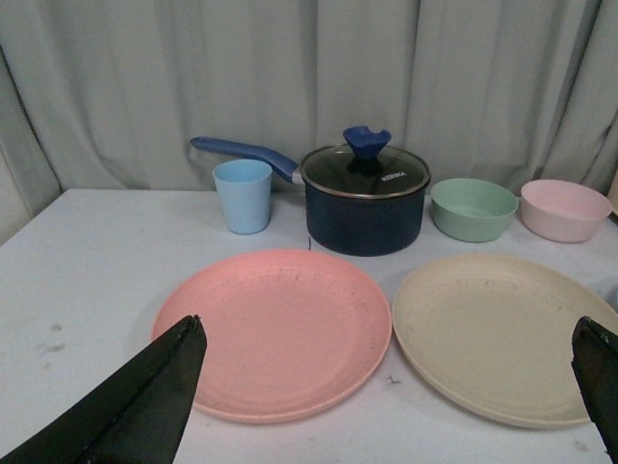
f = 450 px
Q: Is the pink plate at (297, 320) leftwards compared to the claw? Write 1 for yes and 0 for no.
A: 1
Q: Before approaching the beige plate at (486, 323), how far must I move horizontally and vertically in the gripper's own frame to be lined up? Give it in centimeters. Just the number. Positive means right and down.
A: [14.4, 25.0]
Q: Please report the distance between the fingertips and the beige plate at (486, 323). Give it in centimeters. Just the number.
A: 39.8
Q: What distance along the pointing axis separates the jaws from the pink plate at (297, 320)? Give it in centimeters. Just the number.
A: 27.6
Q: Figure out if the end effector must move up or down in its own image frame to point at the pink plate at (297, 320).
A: down
